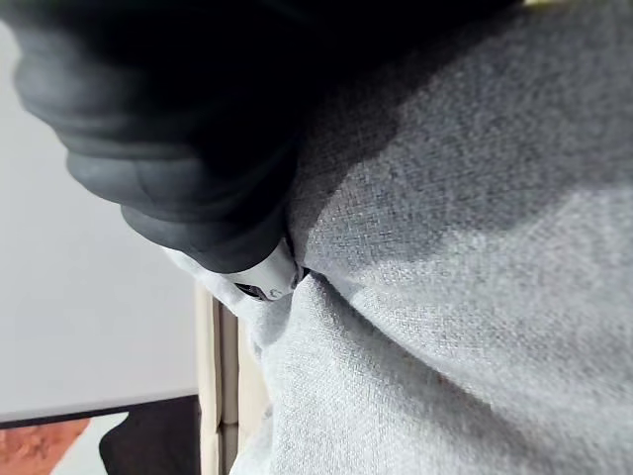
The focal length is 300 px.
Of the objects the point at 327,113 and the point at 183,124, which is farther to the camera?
the point at 327,113

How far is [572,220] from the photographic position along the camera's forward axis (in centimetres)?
5.0

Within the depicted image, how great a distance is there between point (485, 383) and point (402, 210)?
4.2cm

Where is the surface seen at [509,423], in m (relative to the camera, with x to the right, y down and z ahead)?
(0.044, 0.038, 0.065)

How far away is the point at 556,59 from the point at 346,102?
0.036 meters

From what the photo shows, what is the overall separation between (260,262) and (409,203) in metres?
0.041

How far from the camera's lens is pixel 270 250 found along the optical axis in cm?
7.9

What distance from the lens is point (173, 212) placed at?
0.062m

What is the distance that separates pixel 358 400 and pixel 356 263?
40 millimetres

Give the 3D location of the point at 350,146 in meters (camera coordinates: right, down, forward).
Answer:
(0.009, -0.023, 0.067)

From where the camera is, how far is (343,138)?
0.067 m

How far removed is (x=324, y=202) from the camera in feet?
0.232

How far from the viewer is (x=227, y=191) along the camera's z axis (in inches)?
2.38

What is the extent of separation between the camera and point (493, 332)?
0.061 meters

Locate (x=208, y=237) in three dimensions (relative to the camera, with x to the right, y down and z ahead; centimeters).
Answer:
(-2.3, -0.3, 6.8)

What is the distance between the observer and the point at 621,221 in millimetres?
45

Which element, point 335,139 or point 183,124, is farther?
point 335,139

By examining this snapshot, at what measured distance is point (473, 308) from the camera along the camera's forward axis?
62 millimetres

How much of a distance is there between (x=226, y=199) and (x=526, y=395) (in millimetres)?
74

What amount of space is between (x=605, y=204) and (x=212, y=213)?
0.070m
